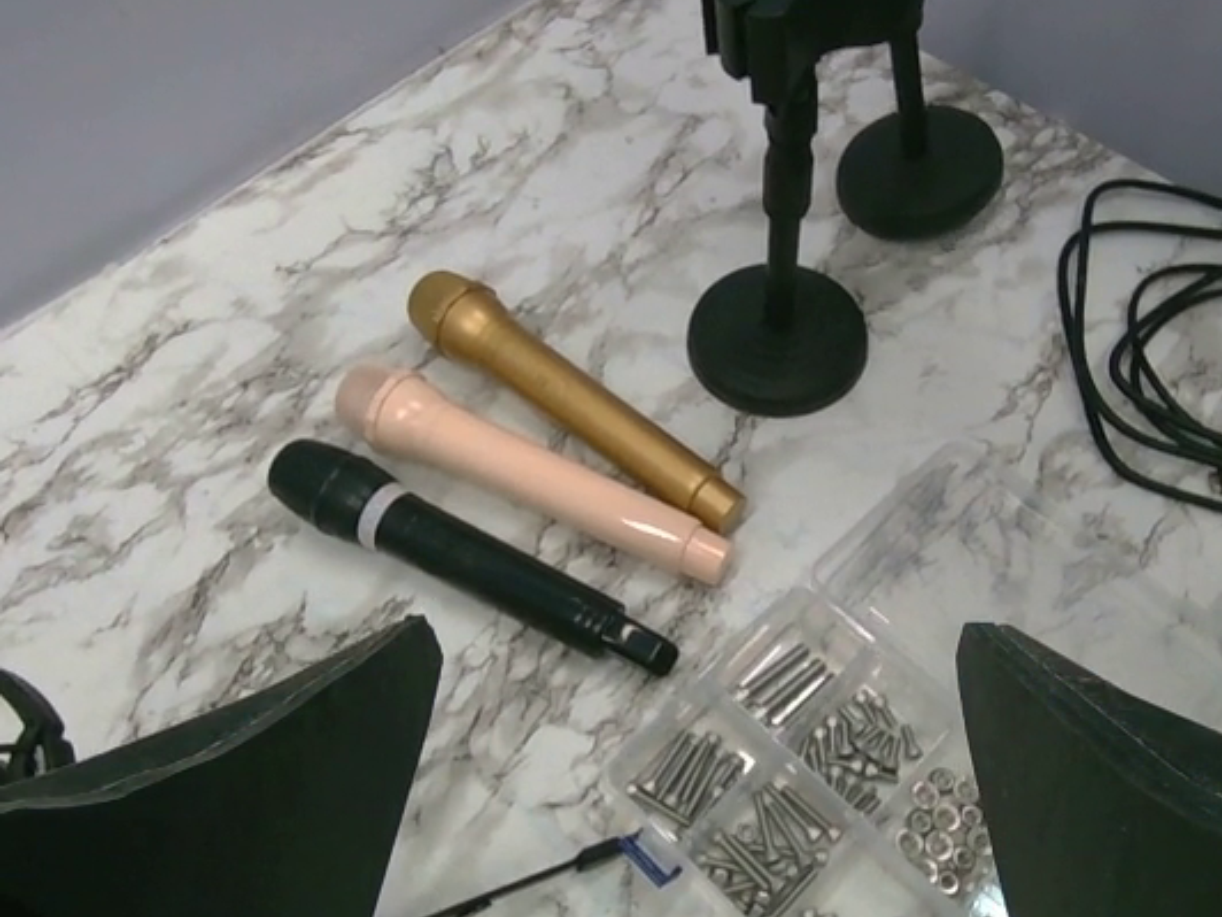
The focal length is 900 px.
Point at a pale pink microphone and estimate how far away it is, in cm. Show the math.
Pixel: (396, 410)
Edges: (342, 387), (728, 553)
Size in pixels = √((728 - 342)² + (553 - 387)²) = 420 px
Actual size ≈ 23.0 cm
Distance from the camera = focal length · actual size / size in pixels = 900 · 23.0 / 420 = 49.3 cm
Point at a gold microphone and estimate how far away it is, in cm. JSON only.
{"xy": [455, 311], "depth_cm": 51.1}
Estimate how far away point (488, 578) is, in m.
0.448
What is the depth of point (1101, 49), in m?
0.631
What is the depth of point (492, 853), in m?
0.418
